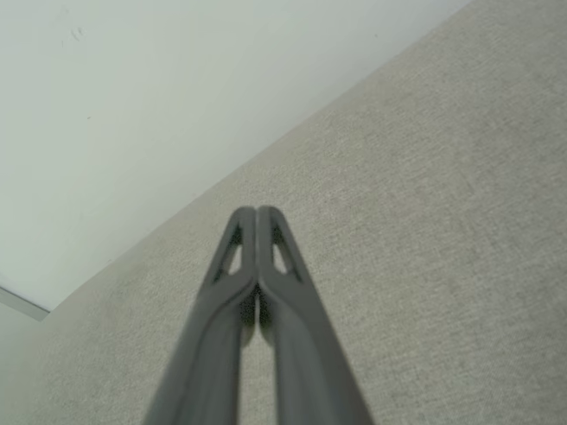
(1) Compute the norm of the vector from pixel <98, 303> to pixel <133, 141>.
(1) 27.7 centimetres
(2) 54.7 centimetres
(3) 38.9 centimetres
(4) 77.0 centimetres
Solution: (1)
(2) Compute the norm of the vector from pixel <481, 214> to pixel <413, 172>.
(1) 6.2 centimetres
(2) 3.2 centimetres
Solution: (1)
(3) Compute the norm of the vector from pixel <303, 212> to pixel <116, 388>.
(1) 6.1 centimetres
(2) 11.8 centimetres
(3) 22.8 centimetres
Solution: (3)
